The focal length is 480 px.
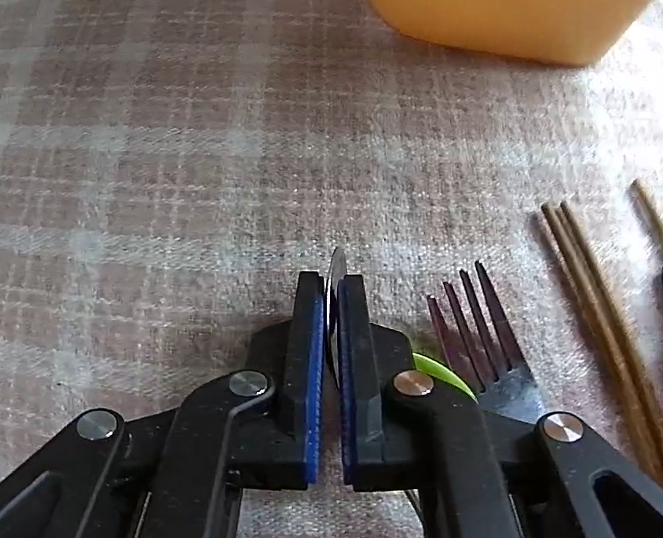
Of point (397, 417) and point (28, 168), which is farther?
point (28, 168)

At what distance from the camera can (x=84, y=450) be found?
0.064 m

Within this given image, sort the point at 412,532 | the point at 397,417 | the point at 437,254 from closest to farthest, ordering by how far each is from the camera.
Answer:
the point at 397,417, the point at 412,532, the point at 437,254

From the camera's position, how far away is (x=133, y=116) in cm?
15.3

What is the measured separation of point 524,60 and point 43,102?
196 millimetres

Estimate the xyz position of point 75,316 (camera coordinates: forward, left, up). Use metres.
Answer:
(0.134, 0.077, -0.018)

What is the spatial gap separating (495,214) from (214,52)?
0.118m

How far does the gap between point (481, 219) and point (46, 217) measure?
145mm

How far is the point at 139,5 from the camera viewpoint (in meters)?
0.167

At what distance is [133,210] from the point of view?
14.5 cm

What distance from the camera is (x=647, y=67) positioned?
7.46 inches

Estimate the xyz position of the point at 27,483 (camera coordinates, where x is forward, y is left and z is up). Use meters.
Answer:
(0.055, 0.043, -0.034)

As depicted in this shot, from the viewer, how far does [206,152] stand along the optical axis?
153 mm

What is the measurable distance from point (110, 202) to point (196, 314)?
0.047 meters

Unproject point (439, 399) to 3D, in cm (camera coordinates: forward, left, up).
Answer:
(8.1, -1.8, -2.3)

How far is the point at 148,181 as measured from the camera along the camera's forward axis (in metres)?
0.148

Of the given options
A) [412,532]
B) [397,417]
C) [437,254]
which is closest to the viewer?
[397,417]

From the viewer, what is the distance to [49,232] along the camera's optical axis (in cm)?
13.9

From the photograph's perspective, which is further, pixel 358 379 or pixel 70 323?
pixel 70 323

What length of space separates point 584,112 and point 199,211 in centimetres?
15.7

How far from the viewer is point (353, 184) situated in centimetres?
15.6

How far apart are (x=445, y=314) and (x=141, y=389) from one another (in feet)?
0.304

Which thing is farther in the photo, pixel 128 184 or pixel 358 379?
pixel 128 184
